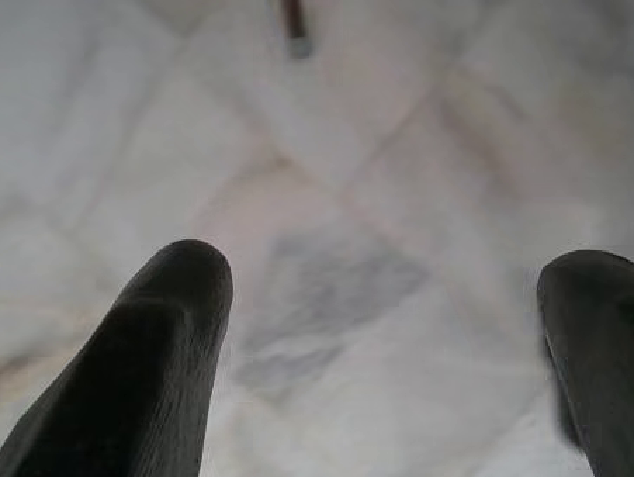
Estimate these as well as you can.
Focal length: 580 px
Question: Is the floor at [357, 161] further back in the scene than the surface at [37, 99]?
Answer: No

Question: the surface at [11, 225] further than 100 cm from cam
Answer: No

Question: What's the camera's distance to the surface at [14, 83]? Reply in plain English.
Answer: I'd estimate 83.1 cm.

Question: the surface at [480, 262] further than 80 cm from cam
Answer: No

Question: From where this photo was taken, how far away is the surface at [361, 449]? Reply in plain English.
Answer: That's 63.6 cm.

